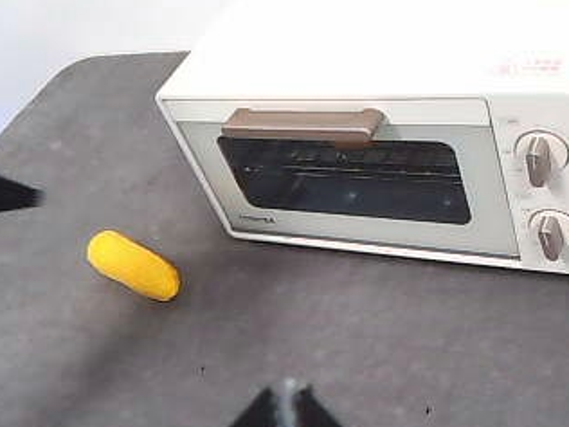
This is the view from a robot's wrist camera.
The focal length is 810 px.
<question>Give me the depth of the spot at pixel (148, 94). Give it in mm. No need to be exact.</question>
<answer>1142</answer>
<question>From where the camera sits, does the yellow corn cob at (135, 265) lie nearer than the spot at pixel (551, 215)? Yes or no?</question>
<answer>No.</answer>
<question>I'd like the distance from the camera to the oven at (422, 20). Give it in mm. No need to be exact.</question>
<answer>648</answer>
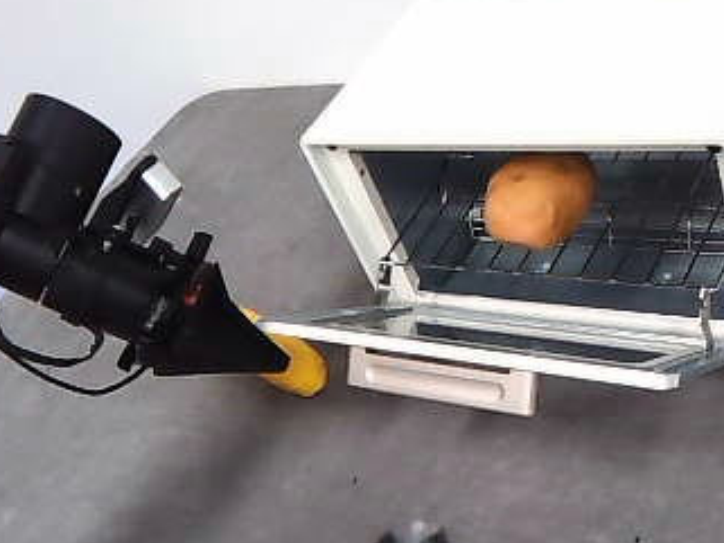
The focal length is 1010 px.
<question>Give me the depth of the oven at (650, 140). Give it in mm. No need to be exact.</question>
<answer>561</answer>
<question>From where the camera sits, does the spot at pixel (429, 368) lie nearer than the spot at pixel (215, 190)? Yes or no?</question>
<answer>Yes.</answer>
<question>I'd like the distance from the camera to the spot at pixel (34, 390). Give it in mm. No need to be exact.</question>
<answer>959</answer>
